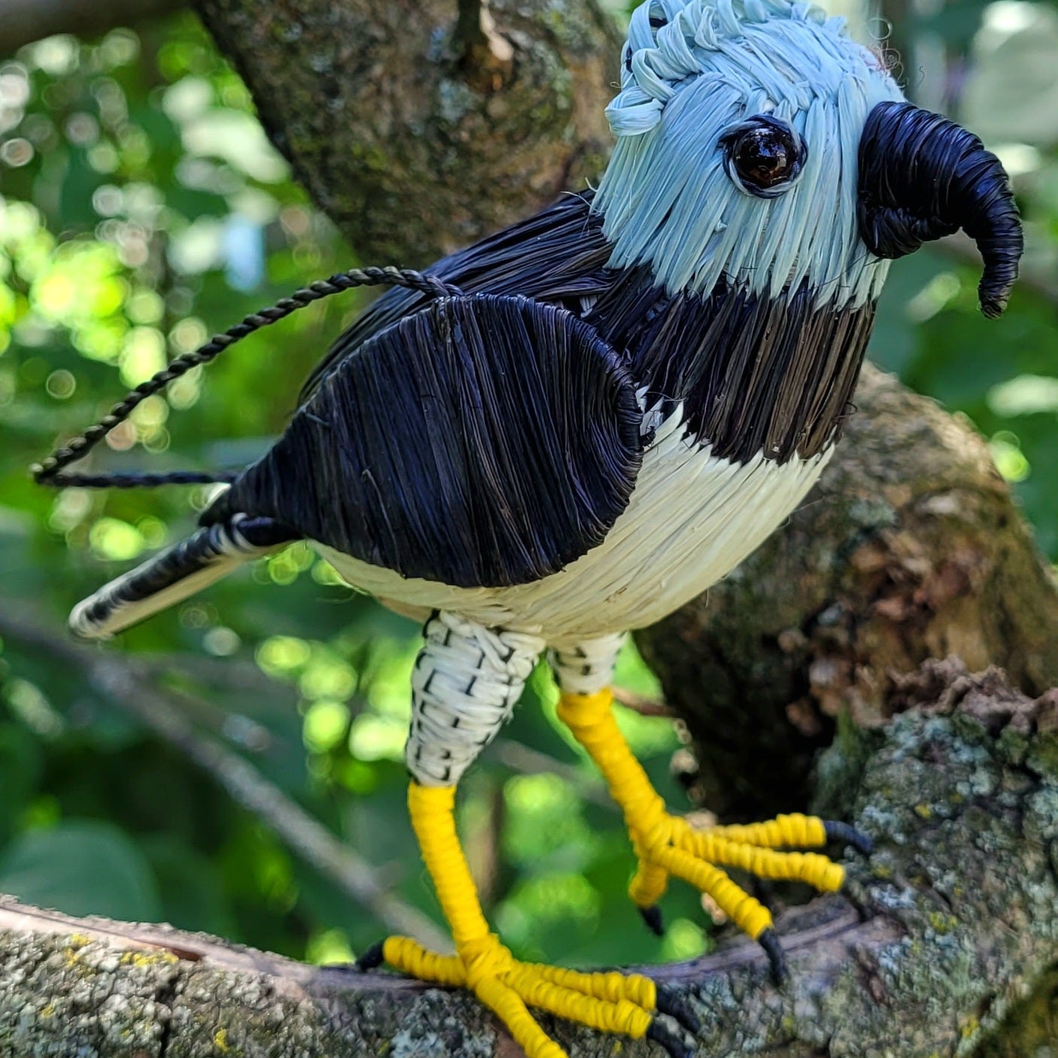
Operator: Which is farther out, pixel (736, 640) or the woven bird figurine at (601, 435)? Use a full sentence.
Robot: Ranking pixel (736, 640) and the woven bird figurine at (601, 435) by depth, the farther comes out as pixel (736, 640).
Operator: Given 100 mm, is pixel (597, 480) nearer the camera than that?
Robot: no
Operator: Which is at less depth: pixel (612, 232) or pixel (388, 165)? Use a full sentence.
Robot: Of pixel (612, 232) and pixel (388, 165), the shallower in depth is pixel (612, 232).
